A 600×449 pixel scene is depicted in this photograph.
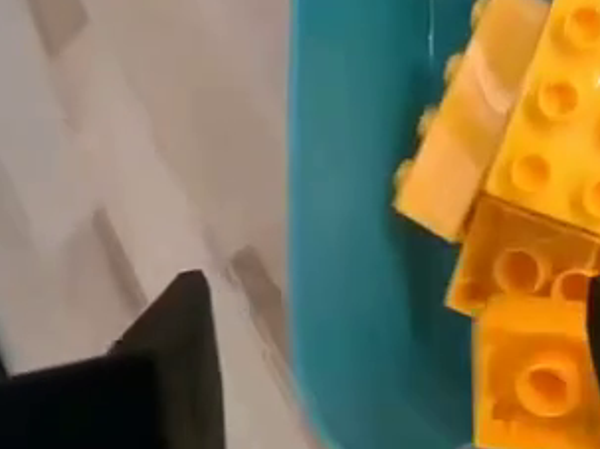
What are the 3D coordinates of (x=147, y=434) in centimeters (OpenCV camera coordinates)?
(-1.2, 1.8, 5.9)

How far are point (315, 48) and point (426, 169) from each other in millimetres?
40

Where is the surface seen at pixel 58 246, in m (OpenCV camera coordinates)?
(-0.103, 0.009, 0.305)

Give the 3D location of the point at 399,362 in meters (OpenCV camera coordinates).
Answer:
(0.028, 0.038, 0.178)

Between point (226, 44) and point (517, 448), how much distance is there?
17.7 cm

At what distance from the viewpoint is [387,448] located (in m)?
0.151

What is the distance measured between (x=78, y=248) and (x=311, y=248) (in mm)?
171

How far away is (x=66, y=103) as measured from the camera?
30.1 centimetres

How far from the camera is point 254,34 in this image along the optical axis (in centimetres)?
24.1

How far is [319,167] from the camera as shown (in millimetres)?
160

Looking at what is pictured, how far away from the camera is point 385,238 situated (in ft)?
0.593

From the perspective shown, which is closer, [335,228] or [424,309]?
[335,228]

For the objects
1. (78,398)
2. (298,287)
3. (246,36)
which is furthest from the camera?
(246,36)

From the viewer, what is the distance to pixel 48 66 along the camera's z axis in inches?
12.10

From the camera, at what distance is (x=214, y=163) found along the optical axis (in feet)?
0.829

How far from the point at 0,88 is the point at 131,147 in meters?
0.091

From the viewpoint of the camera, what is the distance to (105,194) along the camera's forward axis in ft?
0.942

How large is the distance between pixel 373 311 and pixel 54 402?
12.7cm

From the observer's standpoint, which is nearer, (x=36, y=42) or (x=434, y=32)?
(x=434, y=32)

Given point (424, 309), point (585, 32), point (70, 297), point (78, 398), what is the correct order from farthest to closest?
point (70, 297) > point (424, 309) > point (585, 32) > point (78, 398)

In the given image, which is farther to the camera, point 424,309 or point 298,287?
point 424,309

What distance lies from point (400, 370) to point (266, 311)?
75 mm

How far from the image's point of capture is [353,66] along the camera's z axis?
17.1 cm
